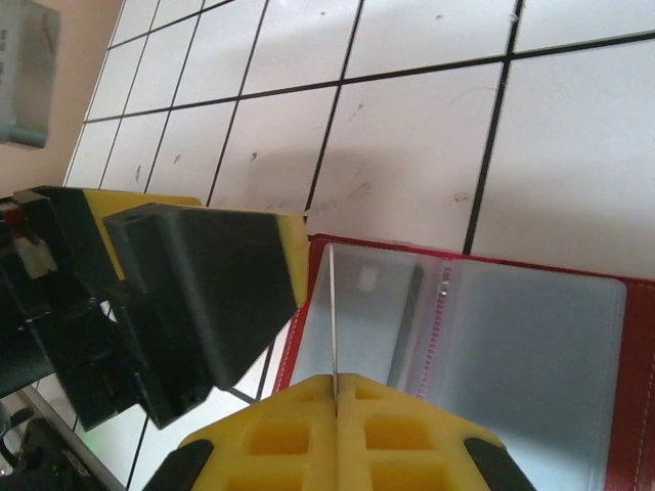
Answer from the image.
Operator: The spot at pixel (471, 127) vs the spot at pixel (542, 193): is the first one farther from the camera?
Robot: yep
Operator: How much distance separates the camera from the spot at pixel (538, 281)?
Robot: It's roughly 6.2in from the lens.
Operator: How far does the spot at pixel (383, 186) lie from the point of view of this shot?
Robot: 8.4in, roughly.
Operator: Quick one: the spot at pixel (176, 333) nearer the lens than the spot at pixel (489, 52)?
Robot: yep
